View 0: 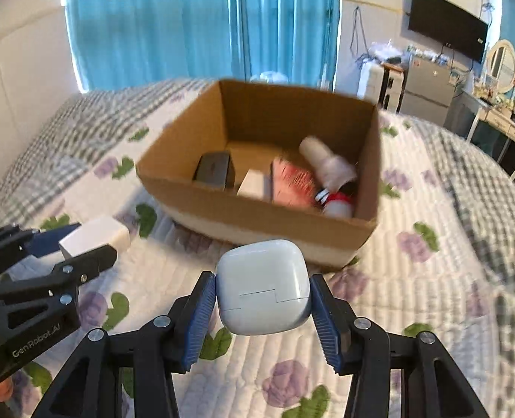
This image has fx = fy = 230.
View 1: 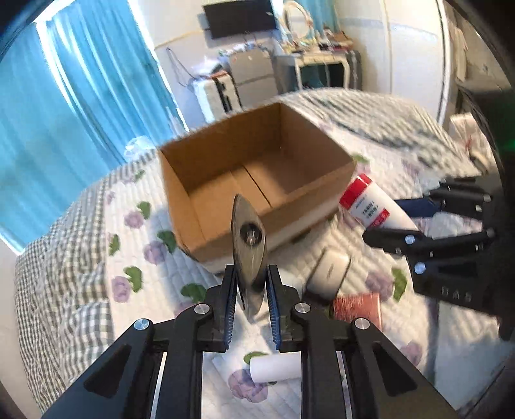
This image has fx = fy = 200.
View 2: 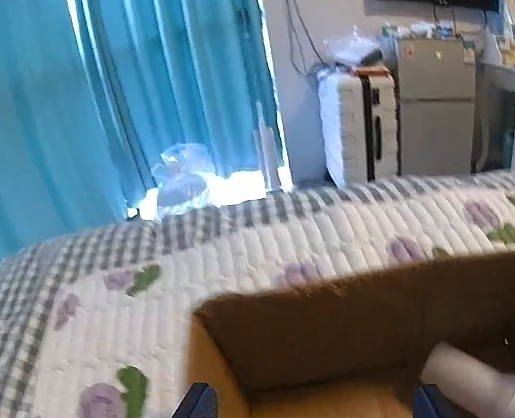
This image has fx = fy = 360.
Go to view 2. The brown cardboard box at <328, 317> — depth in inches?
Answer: It's 6.9 inches away.
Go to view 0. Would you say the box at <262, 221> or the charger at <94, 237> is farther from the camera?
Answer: That would be the box.
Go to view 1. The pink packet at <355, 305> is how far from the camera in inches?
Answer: Somewhere near 8.1 inches.
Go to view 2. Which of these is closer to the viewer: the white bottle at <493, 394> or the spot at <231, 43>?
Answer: I'd say the white bottle at <493, 394>.
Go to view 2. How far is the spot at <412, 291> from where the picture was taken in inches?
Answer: Its depth is about 6.6 inches.
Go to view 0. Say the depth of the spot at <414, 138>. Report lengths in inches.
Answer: Close to 13.9 inches.
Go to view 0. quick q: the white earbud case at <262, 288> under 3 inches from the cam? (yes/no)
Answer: No.
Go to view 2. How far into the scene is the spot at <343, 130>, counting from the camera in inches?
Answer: The camera is 59.6 inches from the spot at <343, 130>.
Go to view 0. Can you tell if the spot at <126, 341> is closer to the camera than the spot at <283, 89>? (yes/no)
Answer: Yes.
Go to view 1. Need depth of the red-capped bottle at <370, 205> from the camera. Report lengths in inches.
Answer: It's about 5.4 inches away.
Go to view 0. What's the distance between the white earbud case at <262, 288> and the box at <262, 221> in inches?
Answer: It's about 3.5 inches.
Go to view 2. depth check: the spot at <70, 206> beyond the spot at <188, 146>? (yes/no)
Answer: No.
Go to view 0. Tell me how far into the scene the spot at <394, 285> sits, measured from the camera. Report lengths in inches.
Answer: It's roughly 7.6 inches from the lens.
